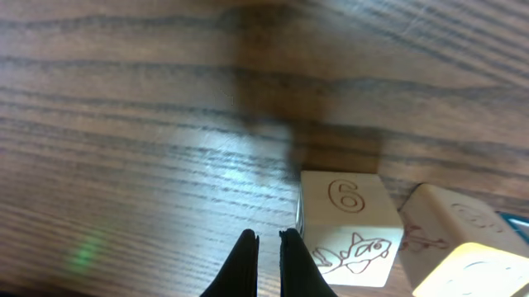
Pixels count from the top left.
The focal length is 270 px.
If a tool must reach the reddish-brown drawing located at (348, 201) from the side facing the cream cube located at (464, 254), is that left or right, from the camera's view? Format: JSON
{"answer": "right"}
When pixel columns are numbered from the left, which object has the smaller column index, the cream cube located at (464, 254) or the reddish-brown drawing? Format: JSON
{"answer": "the reddish-brown drawing"}
